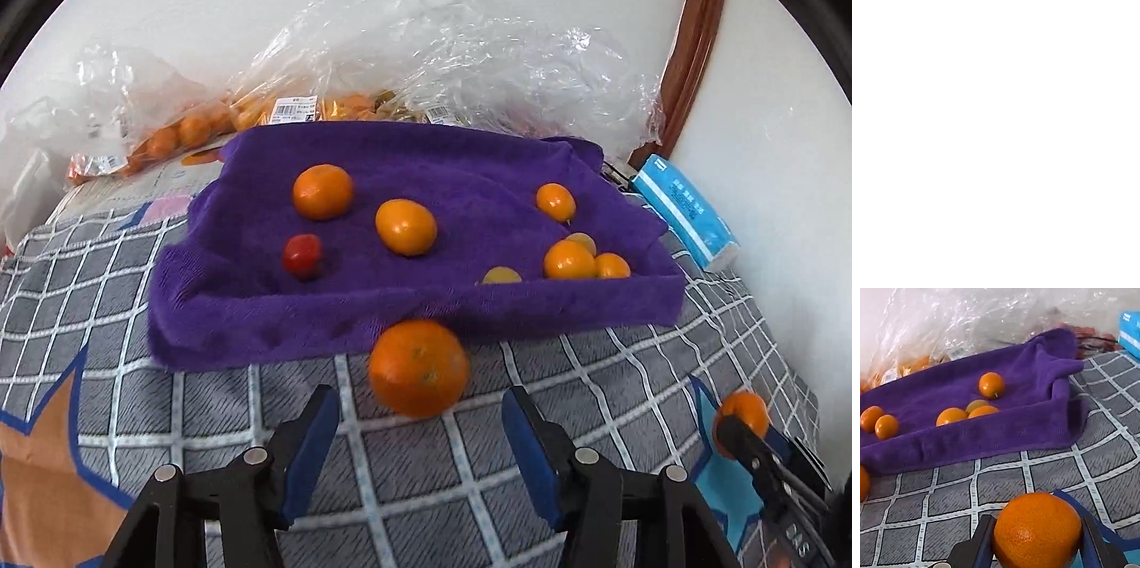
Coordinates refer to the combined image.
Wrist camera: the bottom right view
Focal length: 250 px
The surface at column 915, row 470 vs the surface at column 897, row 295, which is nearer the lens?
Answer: The surface at column 915, row 470
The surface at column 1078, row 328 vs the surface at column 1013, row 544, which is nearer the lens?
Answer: The surface at column 1013, row 544
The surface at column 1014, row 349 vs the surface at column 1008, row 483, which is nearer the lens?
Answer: The surface at column 1008, row 483
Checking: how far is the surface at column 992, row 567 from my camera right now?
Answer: 130 millimetres
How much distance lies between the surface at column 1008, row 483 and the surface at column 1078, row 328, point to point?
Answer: 344 millimetres
